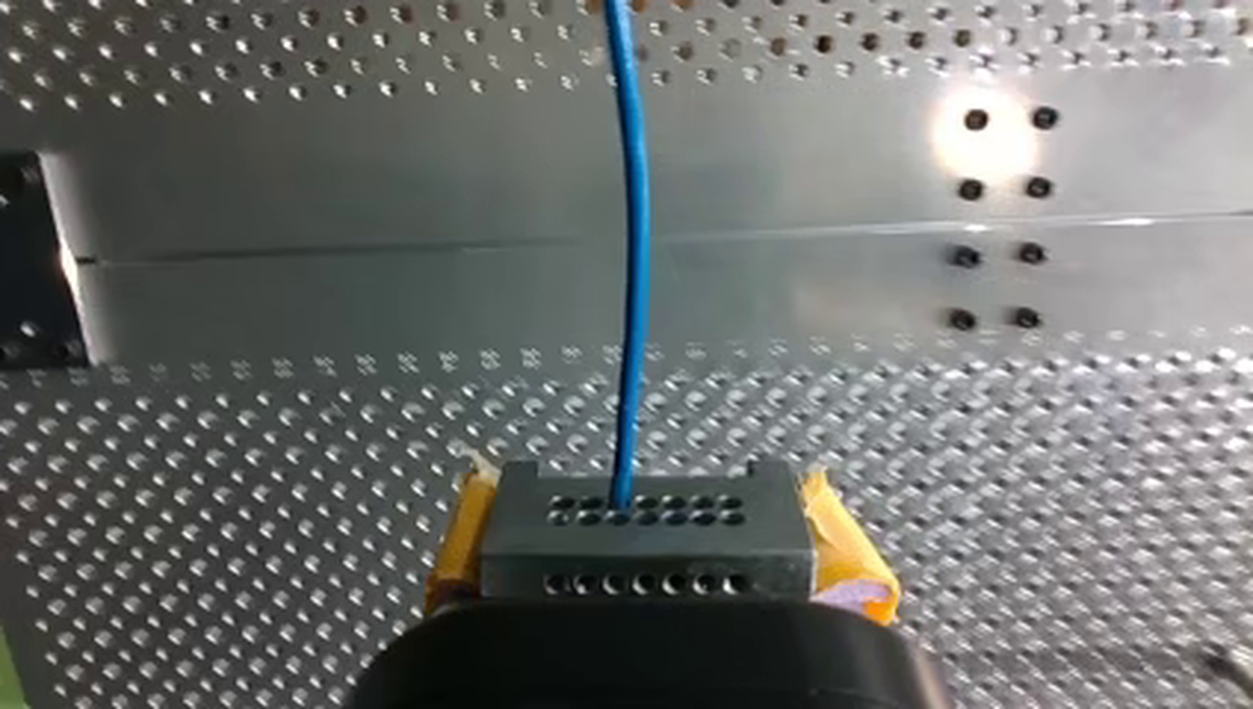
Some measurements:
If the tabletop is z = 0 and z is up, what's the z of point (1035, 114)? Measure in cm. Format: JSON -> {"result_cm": 0}
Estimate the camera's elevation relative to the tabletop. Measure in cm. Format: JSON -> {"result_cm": 41}
